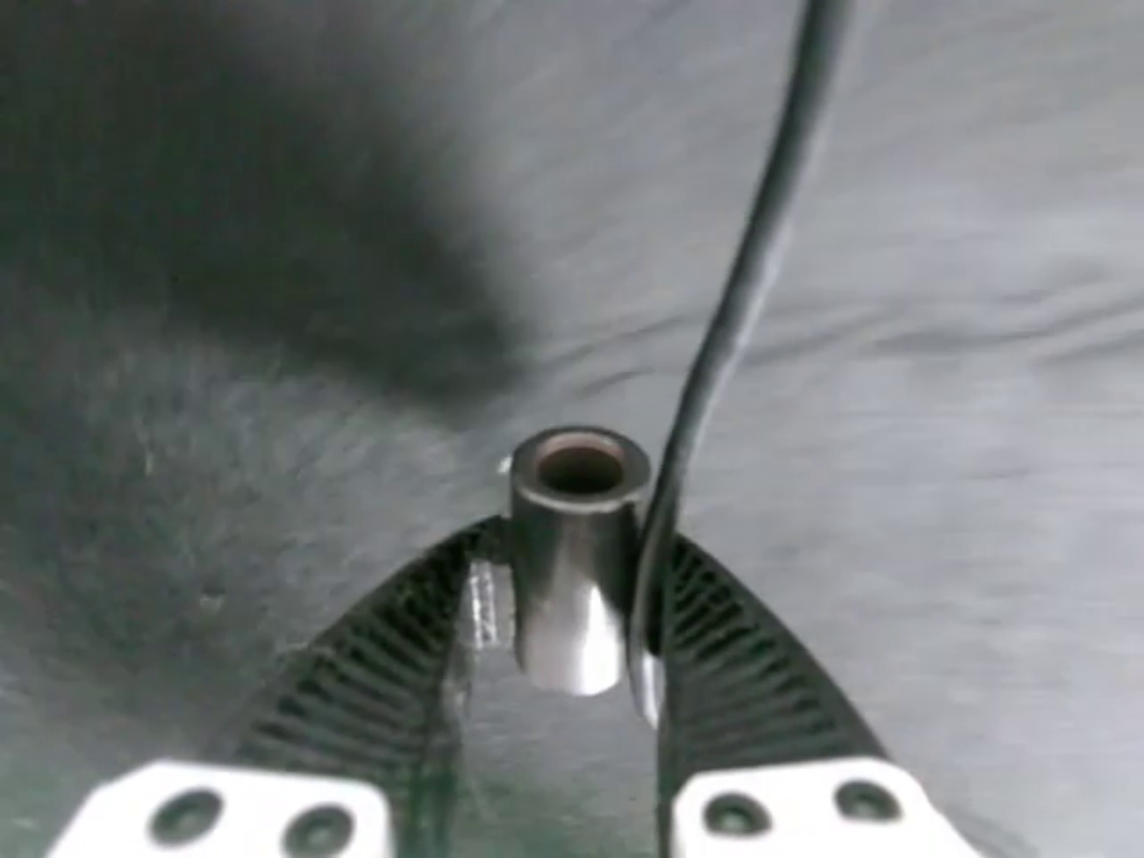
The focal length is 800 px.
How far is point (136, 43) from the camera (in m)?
0.110
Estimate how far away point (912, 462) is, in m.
0.151
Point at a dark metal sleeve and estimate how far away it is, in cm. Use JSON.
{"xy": [576, 569], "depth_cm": 11.0}
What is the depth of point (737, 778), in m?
0.077
